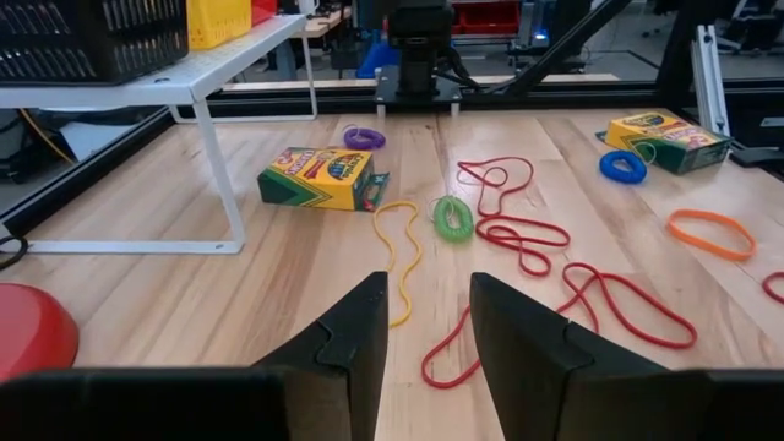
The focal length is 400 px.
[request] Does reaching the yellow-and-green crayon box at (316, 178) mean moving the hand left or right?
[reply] left
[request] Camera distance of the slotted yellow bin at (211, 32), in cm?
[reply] 32.8
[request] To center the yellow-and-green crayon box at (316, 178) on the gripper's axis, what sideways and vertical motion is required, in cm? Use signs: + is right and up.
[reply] (-8.4, -3.1)
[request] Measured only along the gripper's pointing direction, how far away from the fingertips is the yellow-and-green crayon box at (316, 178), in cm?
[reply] 26.7
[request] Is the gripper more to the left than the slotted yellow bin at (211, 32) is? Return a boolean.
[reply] False
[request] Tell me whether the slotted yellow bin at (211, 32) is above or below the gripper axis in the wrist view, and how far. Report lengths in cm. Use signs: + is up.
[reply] 9.4
